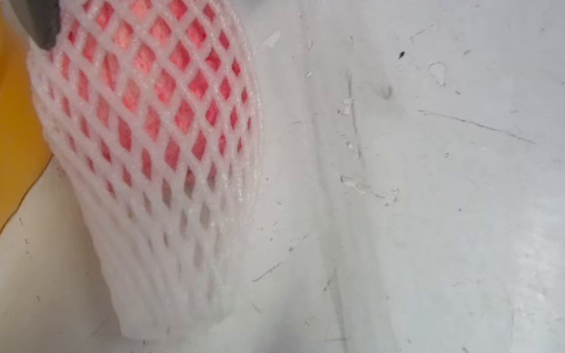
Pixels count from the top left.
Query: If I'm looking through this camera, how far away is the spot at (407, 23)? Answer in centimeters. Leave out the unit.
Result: 19.4
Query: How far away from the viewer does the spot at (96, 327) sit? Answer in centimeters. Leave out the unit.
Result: 16.5
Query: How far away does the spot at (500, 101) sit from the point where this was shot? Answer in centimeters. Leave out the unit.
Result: 18.1
